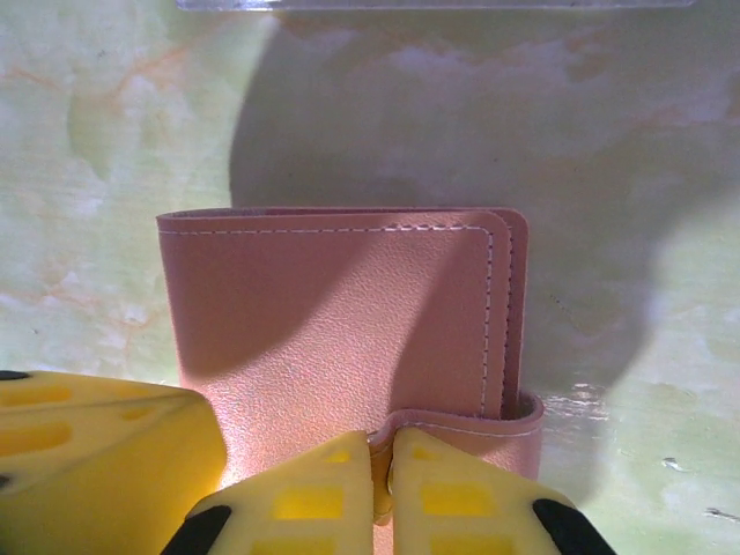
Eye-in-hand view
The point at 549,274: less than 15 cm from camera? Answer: Yes.
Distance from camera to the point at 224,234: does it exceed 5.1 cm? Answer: Yes.
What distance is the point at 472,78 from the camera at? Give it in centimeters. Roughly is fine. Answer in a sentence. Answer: The camera is separated from the point at 472,78 by 9 cm.
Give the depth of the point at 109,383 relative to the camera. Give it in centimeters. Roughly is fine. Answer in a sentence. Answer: The depth of the point at 109,383 is 9 cm.
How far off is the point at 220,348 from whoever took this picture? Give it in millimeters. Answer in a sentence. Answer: From the viewpoint of this photo, the point at 220,348 is 107 mm away.
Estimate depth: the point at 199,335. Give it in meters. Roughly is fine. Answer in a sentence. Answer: From the lens, the point at 199,335 is about 0.11 m away.
